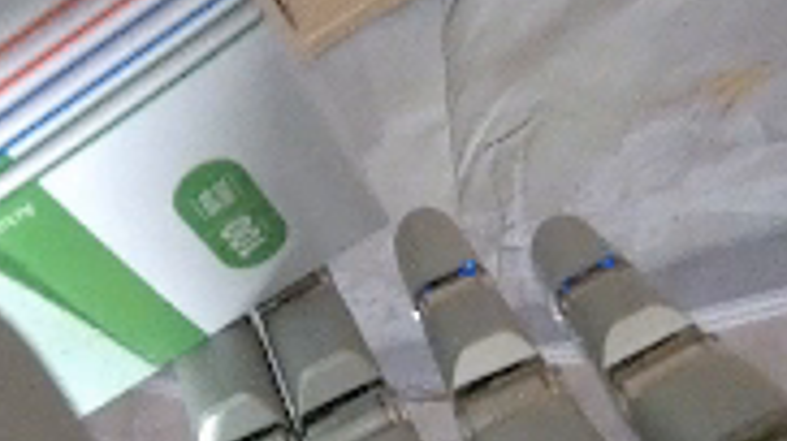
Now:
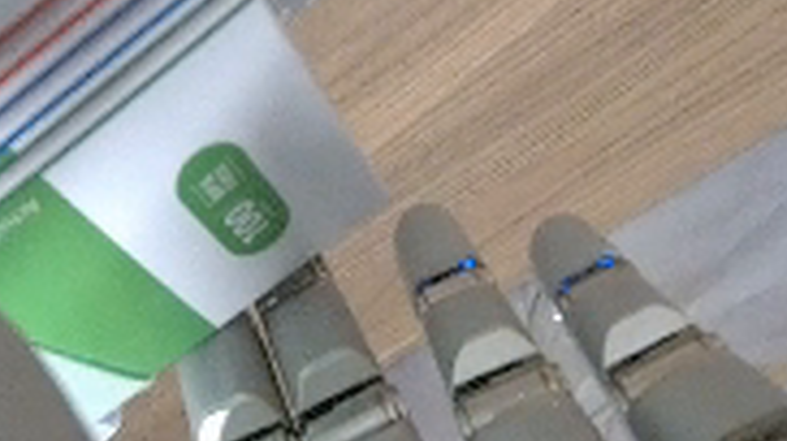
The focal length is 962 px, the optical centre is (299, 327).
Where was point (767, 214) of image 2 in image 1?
out of view
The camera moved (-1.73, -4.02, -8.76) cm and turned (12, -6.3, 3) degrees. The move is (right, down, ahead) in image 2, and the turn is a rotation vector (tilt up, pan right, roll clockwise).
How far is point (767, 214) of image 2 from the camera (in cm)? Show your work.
In image 1: out of view, so can't triangulate
Depth by eye ≈ 49.2 cm
